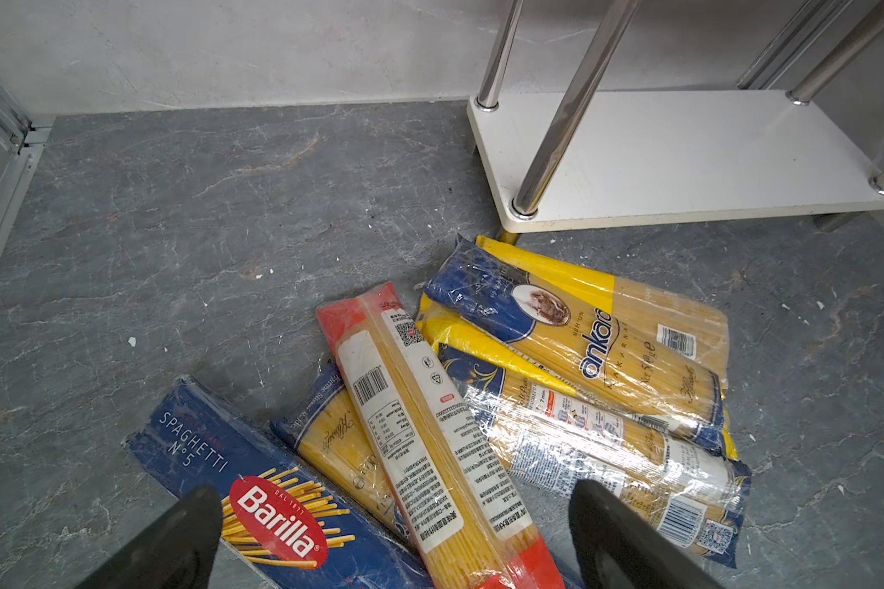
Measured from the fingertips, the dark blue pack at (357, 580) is 191 mm away.
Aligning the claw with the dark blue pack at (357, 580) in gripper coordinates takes 25 mm to the left and 174 mm down.
